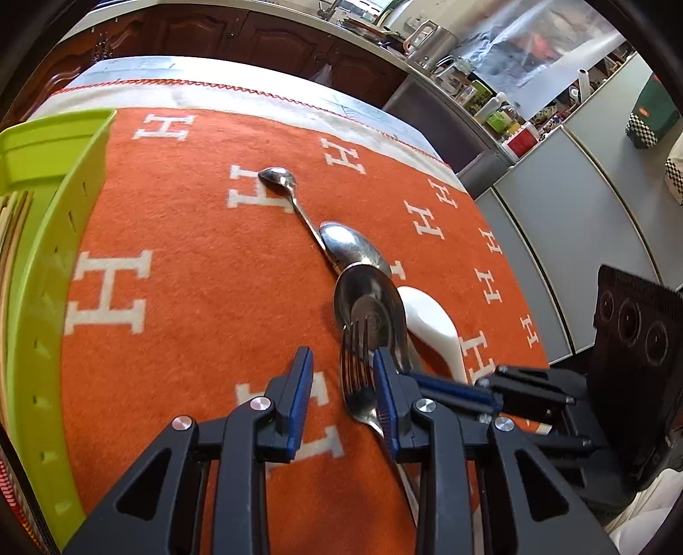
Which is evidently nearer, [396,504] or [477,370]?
[396,504]

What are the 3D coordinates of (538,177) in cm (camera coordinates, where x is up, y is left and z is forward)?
(32.0, -56.4, 53.4)

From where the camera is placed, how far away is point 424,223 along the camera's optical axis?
0.262 meters

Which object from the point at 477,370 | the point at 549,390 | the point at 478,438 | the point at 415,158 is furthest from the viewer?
the point at 415,158

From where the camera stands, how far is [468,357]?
0.199 m

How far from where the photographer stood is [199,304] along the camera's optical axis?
11.4 cm

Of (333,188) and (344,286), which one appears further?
(333,188)

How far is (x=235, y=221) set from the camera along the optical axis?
145mm

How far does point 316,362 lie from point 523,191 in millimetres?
778

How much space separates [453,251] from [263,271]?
0.213 m

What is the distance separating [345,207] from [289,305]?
104mm

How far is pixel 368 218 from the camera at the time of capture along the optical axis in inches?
8.36

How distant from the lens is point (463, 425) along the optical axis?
7.3cm

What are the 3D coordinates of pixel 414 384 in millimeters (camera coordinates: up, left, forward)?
(-36, -29, 93)

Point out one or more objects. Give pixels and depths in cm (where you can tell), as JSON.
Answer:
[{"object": "white ceramic spoon", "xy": [431, 325], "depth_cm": 16.6}, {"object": "steel fork", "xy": [357, 376], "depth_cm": 13.4}, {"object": "lime-green utensil tray", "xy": [51, 256]}, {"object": "small teaspoon", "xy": [280, 179], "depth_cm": 17.4}]

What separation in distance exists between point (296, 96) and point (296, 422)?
14.62 inches

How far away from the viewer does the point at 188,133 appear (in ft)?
0.515

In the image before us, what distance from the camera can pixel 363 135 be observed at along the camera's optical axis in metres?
0.299
